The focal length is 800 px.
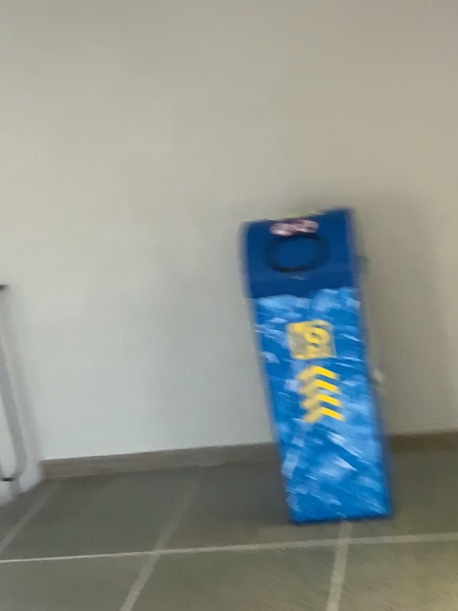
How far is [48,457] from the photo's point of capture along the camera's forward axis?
12.4 ft

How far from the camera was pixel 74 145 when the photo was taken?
10.9 ft

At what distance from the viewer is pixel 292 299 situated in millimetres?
2683

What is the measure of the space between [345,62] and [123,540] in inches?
77.4

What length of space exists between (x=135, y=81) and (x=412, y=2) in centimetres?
112

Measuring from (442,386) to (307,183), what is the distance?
3.23ft

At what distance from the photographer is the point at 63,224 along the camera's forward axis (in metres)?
3.43

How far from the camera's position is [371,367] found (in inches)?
129

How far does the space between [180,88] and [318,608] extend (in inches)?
76.9

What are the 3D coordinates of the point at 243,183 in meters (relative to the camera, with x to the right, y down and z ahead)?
(0.06, -0.49, 3.19)

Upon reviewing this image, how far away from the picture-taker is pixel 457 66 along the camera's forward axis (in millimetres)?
2859

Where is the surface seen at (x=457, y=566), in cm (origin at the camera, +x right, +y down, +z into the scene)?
(71, 80, 248)

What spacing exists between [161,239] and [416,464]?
138cm

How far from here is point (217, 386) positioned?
3.46m

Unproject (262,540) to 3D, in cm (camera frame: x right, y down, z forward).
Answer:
(12, 82, 285)

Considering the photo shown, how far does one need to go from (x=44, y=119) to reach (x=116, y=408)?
1290mm

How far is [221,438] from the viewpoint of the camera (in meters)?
3.53

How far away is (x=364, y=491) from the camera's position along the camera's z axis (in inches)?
111
